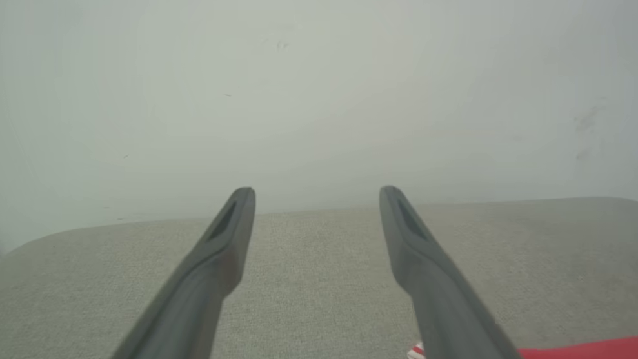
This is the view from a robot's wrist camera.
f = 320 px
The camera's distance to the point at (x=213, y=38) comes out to 57 cm.
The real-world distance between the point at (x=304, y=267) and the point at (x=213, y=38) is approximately 44 cm.
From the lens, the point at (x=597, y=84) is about 70 cm away.
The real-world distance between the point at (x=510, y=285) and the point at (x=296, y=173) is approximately 45 cm.
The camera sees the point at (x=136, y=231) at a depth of 47 cm.
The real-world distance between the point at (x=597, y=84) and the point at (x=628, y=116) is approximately 15 cm.
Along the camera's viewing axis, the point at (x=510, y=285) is 34 cm out.
